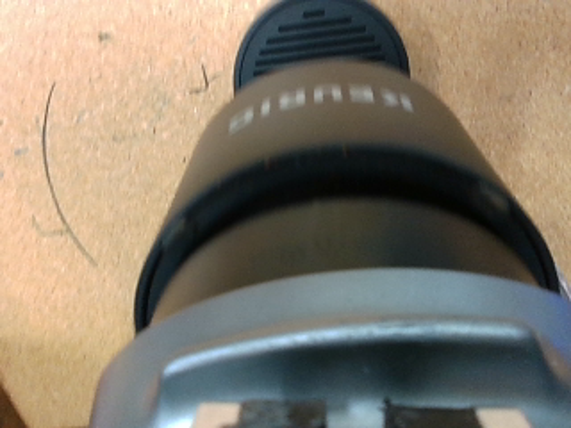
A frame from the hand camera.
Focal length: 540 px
<question>I want to know how far the spot at pixel (293, 56) is from the camera.</question>
<answer>0.360 m</answer>
<question>Going by depth from the camera, is the spot at pixel (259, 143) the nearer one relative to the spot at pixel (234, 43)?</question>
<answer>yes</answer>
<question>i need the depth for the spot at pixel (65, 93)</question>
<answer>0.406 m</answer>
<question>How far is the spot at pixel (116, 159) located from the spot at pixel (100, 52)?</question>
<answer>0.082 m</answer>
<question>How far back from the lens is the spot at pixel (466, 72)?</question>
<answer>0.394 m</answer>
<question>Tell me how far into the scene the spot at pixel (116, 159) sits, measured from the camera.</question>
<answer>0.431 m</answer>
<question>The spot at pixel (100, 52) is how far from the camera?</question>
<answer>0.392 m</answer>
